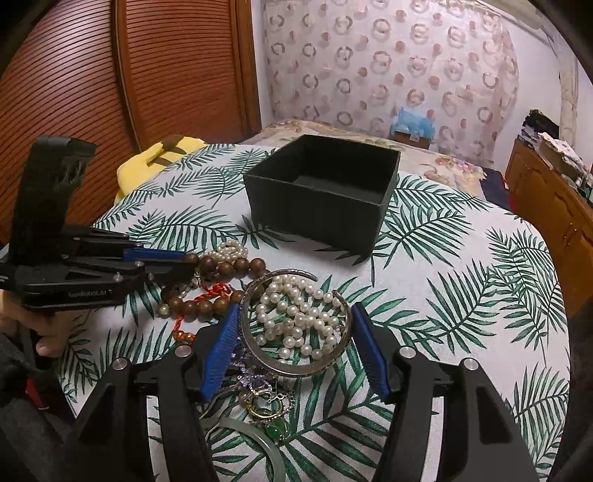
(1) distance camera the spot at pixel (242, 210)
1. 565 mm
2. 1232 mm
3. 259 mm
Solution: 3.
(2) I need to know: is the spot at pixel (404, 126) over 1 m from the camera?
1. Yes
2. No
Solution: 1.
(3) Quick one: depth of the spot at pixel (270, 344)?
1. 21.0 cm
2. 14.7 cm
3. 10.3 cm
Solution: 2.
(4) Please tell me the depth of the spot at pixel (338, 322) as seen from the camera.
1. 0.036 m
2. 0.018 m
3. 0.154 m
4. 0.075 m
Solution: 3.
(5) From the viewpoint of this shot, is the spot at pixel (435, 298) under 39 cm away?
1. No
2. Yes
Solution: 2.
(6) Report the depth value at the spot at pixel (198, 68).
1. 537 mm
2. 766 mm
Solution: 2.
